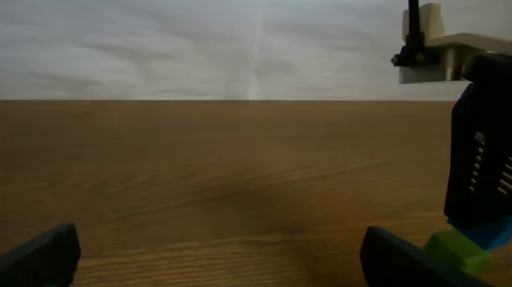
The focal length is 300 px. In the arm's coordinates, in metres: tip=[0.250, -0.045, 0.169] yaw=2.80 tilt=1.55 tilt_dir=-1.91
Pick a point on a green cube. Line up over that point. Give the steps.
Green cube: at (454, 251)
Spot straight below the gripper: below the picture
Gap right in the picture: about 0.183 m
Gap up in the picture: about 0.097 m
Picture right, in the arm's axes = (cos(yaw), sin(yaw)) = (cos(2.80), sin(2.80)) = (-0.942, 0.335)
Picture up, in the arm's axes = (-sin(yaw), cos(yaw)) = (-0.335, -0.942)
Move = gap right * picture right + gap up * picture up = 0.183 * (-0.942, 0.335) + 0.097 * (-0.335, -0.942) = (-0.205, -0.030) m
New position = tip + move = (0.250, -0.045) + (-0.205, -0.030) = (0.045, -0.075) m
Distance to move = sqrt((-0.205)^2 + (-0.030)^2) = 0.207 m
Lined up before the move (within 0.02 m)? 0.207 >= 0.02, so no
